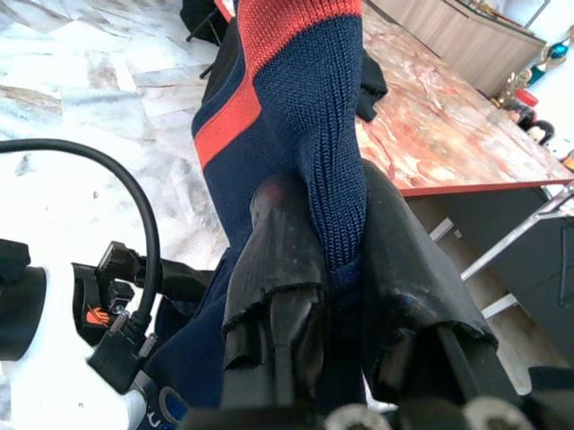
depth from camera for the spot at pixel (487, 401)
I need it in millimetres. Roughly 62 millimetres
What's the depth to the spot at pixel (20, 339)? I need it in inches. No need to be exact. Roughly 7 inches
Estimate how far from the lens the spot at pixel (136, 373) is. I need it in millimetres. Roughly 173 millimetres
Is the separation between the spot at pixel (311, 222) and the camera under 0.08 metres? Yes
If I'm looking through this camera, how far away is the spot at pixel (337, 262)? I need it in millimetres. Roughly 63 millimetres
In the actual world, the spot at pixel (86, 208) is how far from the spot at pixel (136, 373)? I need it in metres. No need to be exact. Roughly 0.96 metres
